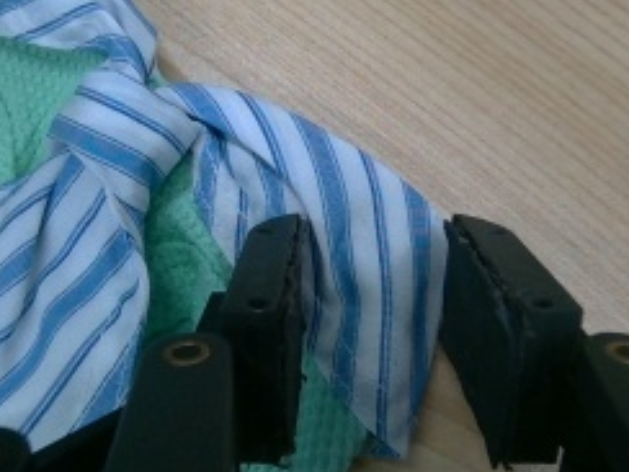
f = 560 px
real distance point column 596, row 101 to point column 192, row 194 (inches): 3
point column 573, row 370 depth from viewpoint (inches): 3
range to point column 596, row 101 (inches): 5
